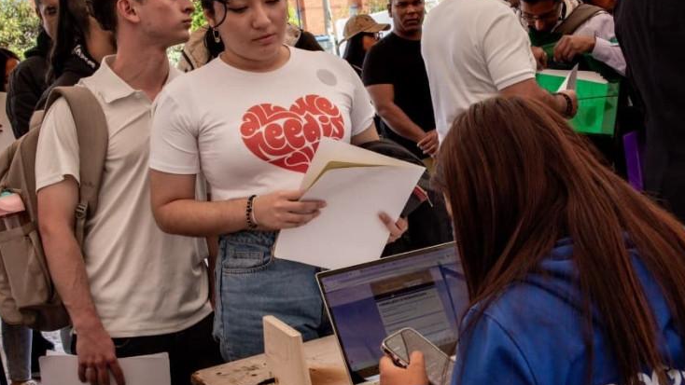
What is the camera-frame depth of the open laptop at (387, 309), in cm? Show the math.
Opposite edges: (332, 328), (466, 290)
Physical size across the view ≈ 29.3 cm
Apparent size = √((466 − 332)² + (328 − 290)²) = 139 px
Focal length ≈ 790 px
Depth = focal length × physical size / apparent size = 790 × 29.3 / 139 = 166.5 cm
